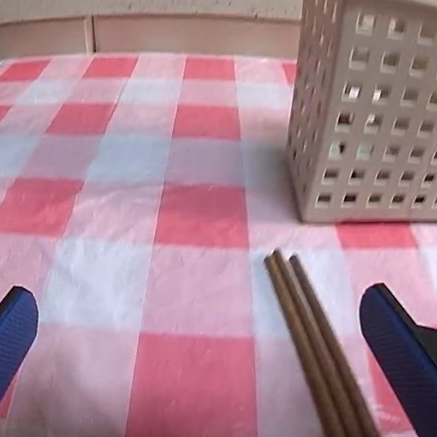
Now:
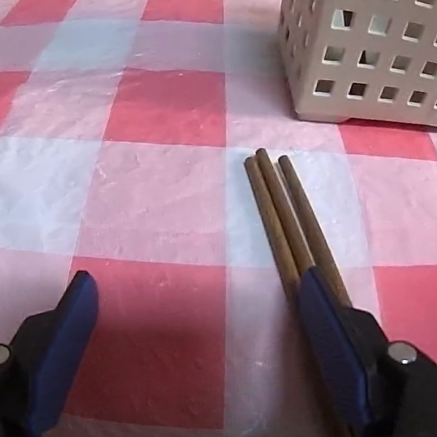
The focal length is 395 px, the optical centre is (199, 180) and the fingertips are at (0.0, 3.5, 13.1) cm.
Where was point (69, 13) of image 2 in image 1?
[108, 126]
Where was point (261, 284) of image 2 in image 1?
[280, 348]
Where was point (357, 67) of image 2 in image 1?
[349, 183]
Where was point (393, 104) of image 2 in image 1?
[378, 207]
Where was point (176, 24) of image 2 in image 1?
[202, 141]
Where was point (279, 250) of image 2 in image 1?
[293, 324]
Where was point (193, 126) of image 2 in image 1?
[223, 233]
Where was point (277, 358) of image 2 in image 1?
[294, 402]
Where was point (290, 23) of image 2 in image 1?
[297, 145]
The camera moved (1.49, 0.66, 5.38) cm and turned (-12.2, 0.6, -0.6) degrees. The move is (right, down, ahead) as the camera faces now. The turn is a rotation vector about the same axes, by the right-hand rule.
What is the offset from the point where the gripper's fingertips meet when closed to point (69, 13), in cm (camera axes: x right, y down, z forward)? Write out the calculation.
Match in image 1: (108, 126)
Lens distortion: too large to triangulate
Depth ≈ 25.7 cm
Right of the camera ≈ -9.4 cm
Down from the camera ≈ -12.2 cm
Offset = (right, down, depth) - fingertips = (-9.4, -12.2, 25.7) - (0.0, 3.5, 13.1) = (-9.4, -15.7, 12.6) cm
Between the fingers? no
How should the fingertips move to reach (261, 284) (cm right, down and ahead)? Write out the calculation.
Match in image 1: (280, 348)
Lens distortion: too large to triangulate
Depth ≈ 13.4 cm
Right of the camera = (x - centre x) × depth / focal length = (261 - 199) × 13.4 / 395 = 2.1 cm
Down from the camera = (y - centre y) × depth / focal length = (284 - 180) × 13.4 / 395 = 3.5 cm
Offset = (right, down, depth) - fingertips = (2.1, 3.5, 13.4) - (0.0, 3.5, 13.1) = (2.1, 0.0, 0.3) cm
Between the fingers? maybe
